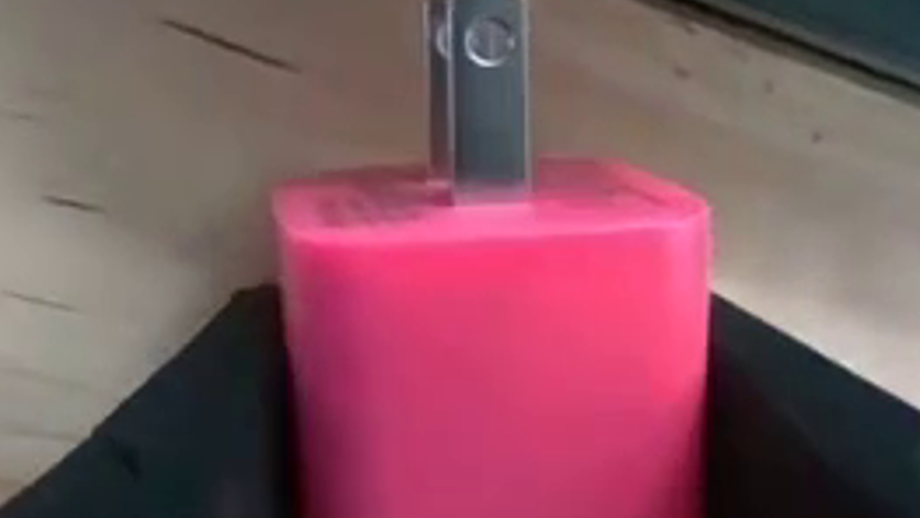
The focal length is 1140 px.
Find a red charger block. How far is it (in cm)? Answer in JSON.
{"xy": [491, 316], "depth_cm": 8.2}
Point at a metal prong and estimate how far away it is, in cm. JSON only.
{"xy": [477, 15], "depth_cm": 9.0}
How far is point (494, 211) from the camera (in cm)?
8.6
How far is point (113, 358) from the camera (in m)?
0.104
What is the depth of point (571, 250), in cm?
8.2
